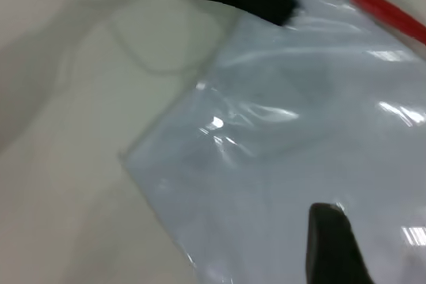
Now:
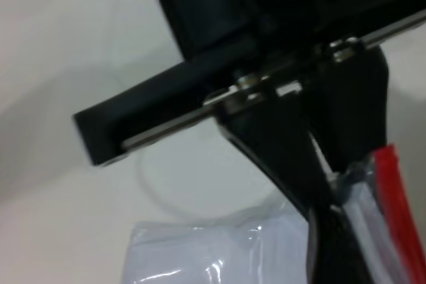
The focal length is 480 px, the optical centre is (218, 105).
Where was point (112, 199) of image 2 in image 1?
[100, 140]
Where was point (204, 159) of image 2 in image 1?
[161, 89]
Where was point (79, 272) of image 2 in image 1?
[95, 196]
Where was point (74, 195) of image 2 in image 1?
[66, 150]
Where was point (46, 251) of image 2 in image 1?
[61, 195]
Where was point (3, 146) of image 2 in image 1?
out of view
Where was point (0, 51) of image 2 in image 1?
out of view
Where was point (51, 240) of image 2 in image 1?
[61, 186]
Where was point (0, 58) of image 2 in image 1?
out of view
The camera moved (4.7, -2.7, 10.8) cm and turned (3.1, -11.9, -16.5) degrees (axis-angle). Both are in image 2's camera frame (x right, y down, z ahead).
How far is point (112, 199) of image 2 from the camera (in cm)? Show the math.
Match in image 1: (100, 140)
Lens distortion: small
Corrected for the turn = (100, 140) rotated by (-3.1, 11.9, 16.5) degrees = (192, 144)
Parallax in x = 192 − 112 = 80 px
Pixels from centre = 192 − 218 = -26 px
Depth = (focal length × move right − pixels from centre × move ahead) ÷ parallax = (480 × 4.7 − (-26) × 10.8) ÷ 80 = (2256 − (-280.8)) ÷ 80 = 2536.8 ÷ 80 = 31.7 cm
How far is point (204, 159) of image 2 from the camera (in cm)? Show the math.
Match in image 1: (161, 89)
Lens distortion: small
Corrected for the turn = (161, 89) rotated by (-3.1, 11.9, 16.5) degrees = (263, 114)
Parallax in x = 263 − 204 = 59 px
Pixels from centre = 263 − 218 = 45 px
Depth = (focal length × move right − pixels from centre × move ahead) ÷ parallax = (480 × 4.7 − 45 × 10.8) ÷ 59 = (2256 − 486) ÷ 59 = 1770 ÷ 59 = 30.0 cm
